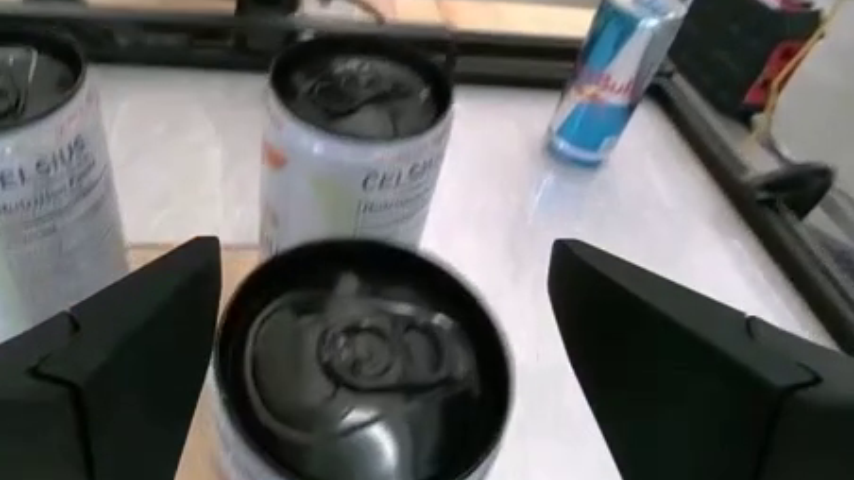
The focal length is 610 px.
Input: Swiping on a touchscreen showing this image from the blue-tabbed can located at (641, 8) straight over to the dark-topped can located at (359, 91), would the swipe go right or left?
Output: left
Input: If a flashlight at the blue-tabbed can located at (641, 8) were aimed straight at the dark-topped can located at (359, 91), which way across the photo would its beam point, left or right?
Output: left
